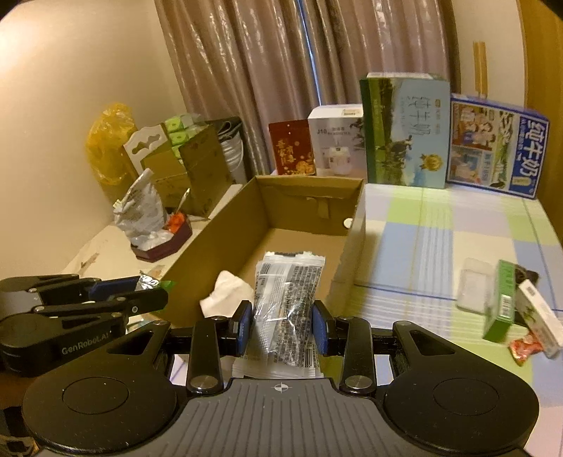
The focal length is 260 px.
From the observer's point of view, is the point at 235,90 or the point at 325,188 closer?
the point at 325,188

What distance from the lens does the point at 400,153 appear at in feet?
1.797

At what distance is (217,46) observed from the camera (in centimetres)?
132.3

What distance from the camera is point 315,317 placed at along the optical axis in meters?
0.121

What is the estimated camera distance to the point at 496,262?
0.364 m

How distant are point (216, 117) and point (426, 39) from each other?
4.902 feet

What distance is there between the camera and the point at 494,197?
492 mm

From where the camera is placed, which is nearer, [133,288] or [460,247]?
[133,288]

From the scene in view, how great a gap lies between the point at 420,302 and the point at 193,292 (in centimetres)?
34.9

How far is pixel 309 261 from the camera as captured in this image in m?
0.152

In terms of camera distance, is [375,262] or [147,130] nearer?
[375,262]

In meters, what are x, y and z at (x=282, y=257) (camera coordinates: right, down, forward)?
(0.001, 0.008, 0.156)

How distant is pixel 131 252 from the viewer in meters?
1.152

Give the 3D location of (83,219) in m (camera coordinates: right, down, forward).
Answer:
(-1.222, -0.149, 1.300)

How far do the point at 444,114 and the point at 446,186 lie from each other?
19.6cm

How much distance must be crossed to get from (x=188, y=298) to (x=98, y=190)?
58.15 inches

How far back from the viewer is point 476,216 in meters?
0.462

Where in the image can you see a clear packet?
[286,309]
